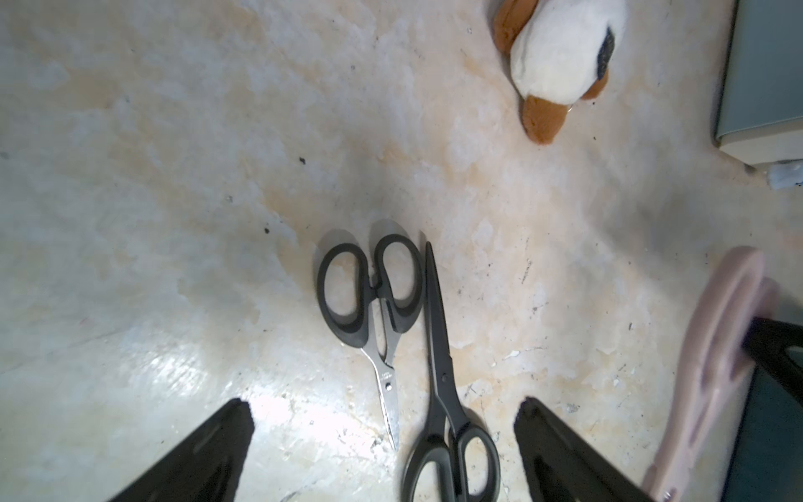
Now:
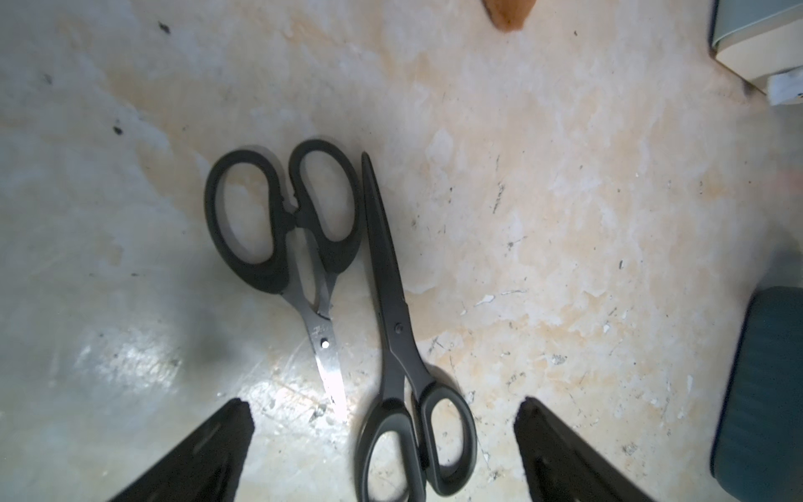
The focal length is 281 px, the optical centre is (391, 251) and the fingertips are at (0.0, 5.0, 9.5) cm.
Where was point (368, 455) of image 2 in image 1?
[415, 479]
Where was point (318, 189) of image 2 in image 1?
[391, 268]
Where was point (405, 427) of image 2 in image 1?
[444, 459]
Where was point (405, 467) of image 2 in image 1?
[441, 492]
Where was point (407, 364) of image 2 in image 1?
[448, 406]
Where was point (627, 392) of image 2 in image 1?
[635, 441]
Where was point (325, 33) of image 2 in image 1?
[405, 155]
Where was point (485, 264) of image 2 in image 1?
[513, 325]
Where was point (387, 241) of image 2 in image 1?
[440, 308]
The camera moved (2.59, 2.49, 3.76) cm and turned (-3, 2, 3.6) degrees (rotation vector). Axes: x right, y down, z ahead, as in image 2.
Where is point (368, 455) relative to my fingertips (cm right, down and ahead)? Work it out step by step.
In image 1: (415, 479)
Lens distortion: small
With the camera's turn undone = (415, 479) rotated by (3, -2, -3.6) degrees = (418, 453)
Disparity in x = 418 - 368 = 50 px
Pixels from centre = 418 - 391 = 27 px
Depth = (focal length * move right - pixels from centre * move ahead) / disparity = (281 * 2.59 - 27 * 3.76) / 50 = (727.79 - 101.52) / 50 = 626.27 / 50 = 12.5 cm
Right of the camera: about -1.0 cm
Down from the camera: about 8.5 cm
Offset = (right, down, depth) - fingertips = (-1.0, 8.5, 12.5) - (0.0, 5.0, 9.5) = (-1.0, 3.5, 3.0) cm
Is that point where the fingertips would close? no
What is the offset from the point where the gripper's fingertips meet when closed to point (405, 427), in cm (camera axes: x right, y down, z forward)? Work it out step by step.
In image 1: (444, 459)
Lens distortion: small
With the camera's turn undone = (444, 459) rotated by (3, -2, -3.6) degrees = (444, 433)
Disparity in x = 444 - 405 = 39 px
Pixels from centre = 444 - 391 = 53 px
Depth = (focal length * move right - pixels from centre * move ahead) / disparity = (281 * 2.59 - 53 * 3.76) / 39 = (727.79 - 199.28) / 39 = 528.51 / 39 = 13.6 cm
Right of the camera: about 0.7 cm
Down from the camera: about 8.0 cm
Offset = (right, down, depth) - fingertips = (0.7, 8.0, 13.6) - (0.0, 5.0, 9.5) = (0.7, 3.0, 4.1) cm
Is that point where the fingertips would close? no
